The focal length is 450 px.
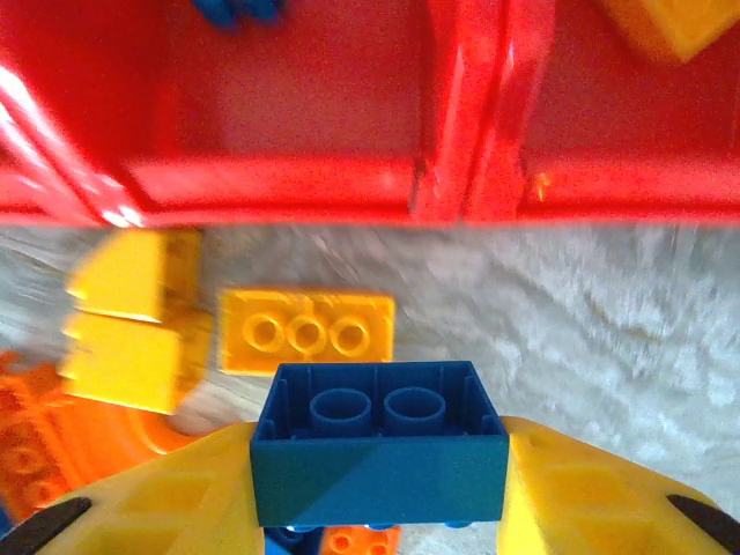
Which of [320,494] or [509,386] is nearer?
[320,494]

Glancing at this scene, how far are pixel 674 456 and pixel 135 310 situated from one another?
22.7 centimetres

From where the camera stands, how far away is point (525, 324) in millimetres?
188

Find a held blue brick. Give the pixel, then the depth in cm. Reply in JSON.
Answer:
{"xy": [378, 445], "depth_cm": 7.8}

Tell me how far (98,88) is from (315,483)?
0.420ft

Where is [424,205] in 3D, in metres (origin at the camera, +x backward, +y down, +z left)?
(-0.144, -0.023, -0.017)

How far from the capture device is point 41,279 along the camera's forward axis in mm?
190

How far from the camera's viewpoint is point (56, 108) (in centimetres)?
11.6

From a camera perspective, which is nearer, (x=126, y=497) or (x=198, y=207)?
(x=126, y=497)

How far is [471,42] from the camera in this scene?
0.100m

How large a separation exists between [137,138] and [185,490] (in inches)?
4.98

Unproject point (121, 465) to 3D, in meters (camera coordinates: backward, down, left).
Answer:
(-0.188, 0.079, 0.105)

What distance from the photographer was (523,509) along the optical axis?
59mm

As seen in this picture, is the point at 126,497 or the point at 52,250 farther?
the point at 52,250

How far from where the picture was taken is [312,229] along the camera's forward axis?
0.606 feet

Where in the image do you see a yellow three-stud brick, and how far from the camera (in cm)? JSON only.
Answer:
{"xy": [306, 334], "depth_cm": 16.9}

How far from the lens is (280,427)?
0.093 meters

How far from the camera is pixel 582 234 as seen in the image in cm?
18.2

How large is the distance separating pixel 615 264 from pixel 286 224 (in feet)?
0.445
